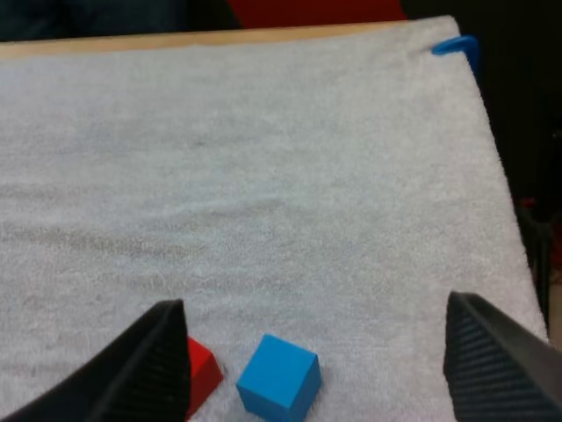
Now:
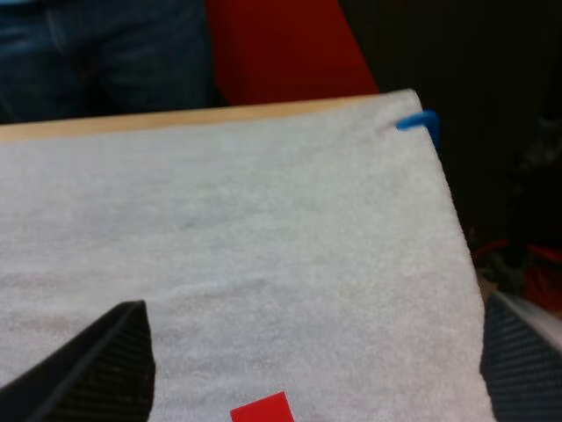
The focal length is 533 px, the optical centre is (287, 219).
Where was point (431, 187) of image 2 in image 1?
[467, 113]
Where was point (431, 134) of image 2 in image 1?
[469, 59]
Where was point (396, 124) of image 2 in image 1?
[431, 48]
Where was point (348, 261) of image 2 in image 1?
[370, 185]
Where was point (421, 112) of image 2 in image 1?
[459, 38]
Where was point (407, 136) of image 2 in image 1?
[442, 61]
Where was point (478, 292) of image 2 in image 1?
[515, 220]
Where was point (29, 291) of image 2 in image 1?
[26, 202]
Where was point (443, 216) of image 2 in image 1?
[479, 143]
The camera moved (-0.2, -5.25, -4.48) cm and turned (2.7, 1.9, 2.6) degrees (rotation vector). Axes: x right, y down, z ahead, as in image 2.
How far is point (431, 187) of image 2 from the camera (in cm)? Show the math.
Same point in image 1: (467, 113)
Lens distortion: small
Corrected for the turn = (467, 113) rotated by (-2.7, -1.9, -2.6) degrees = (442, 132)
Disparity in y = 132 − 187 = -55 px
Pixels from centre = 132 − 219 = -87 px
Depth = (focal length × move down − pixels from centre × move ahead) / disparity = (533 × (-5.25) − (-87) × (-4.48)) / (-55) = (-2798.25 − 389.76) / (-55) = -3188.01 / (-55) = 58.0 cm
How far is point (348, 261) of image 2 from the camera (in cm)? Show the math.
Same point in image 1: (370, 185)
Lens distortion: small
Corrected for the turn = (370, 185) rotated by (-2.7, -1.9, -2.6) degrees = (351, 207)
Disparity in y = 207 − 261 = -54 px
Pixels from centre = 207 − 219 = -12 px
Depth = (focal length × move down − pixels from centre × move ahead) / disparity = (533 × (-5.25) − (-12) × (-4.48)) / (-54) = (-2798.25 − 53.76) / (-54) = -2852.01 / (-54) = 52.8 cm
